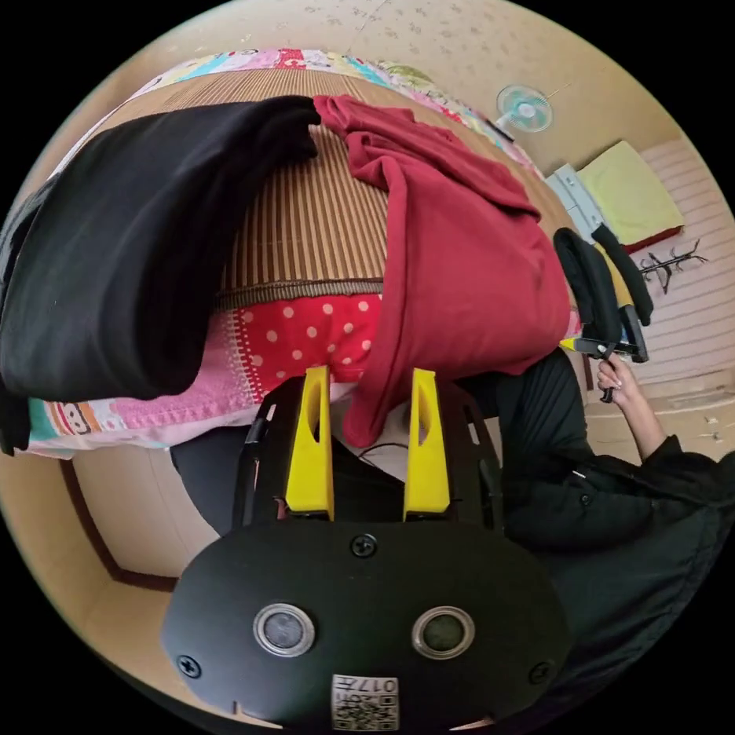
Q: does the red long sleeve at pixel (465, 256) sit closer to the lens than the patchwork quilt at pixel (300, 334) does
A: No.
Q: Tell me how far it is between the point at (289, 352) and the red long sleeve at pixel (465, 256). Tell me briefly.
A: I'd say 19.6 centimetres.
Q: does the point at (336, 326) sit further than 39 centimetres away from the lens
A: No.
Q: Find the depth of the point at (404, 206). Tell me briefly.
A: Close to 16.3 centimetres.
